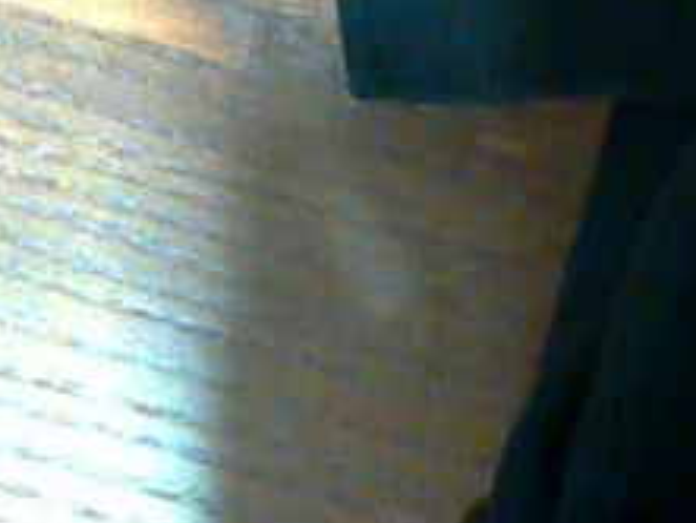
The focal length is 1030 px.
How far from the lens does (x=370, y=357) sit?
110 millimetres

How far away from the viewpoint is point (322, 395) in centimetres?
11.2

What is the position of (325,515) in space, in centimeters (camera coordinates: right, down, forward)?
(-0.2, 2.7, 11.3)

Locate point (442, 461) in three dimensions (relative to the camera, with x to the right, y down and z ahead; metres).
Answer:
(0.010, 0.021, 0.110)

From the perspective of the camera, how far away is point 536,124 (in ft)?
0.345

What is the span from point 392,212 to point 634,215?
0.025m

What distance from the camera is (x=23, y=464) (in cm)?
11.7

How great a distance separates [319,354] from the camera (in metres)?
0.111

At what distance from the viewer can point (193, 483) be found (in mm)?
115

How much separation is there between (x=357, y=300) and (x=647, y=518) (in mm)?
37

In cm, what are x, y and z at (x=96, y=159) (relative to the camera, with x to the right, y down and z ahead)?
(-2.6, -1.1, 11.3)

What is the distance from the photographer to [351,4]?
4.21 inches

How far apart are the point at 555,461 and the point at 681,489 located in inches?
0.55

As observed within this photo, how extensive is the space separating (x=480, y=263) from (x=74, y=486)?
4.9cm

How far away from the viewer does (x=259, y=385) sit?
4.43 inches

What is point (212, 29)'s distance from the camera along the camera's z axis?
0.110 metres

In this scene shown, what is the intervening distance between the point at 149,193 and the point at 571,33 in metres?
0.047
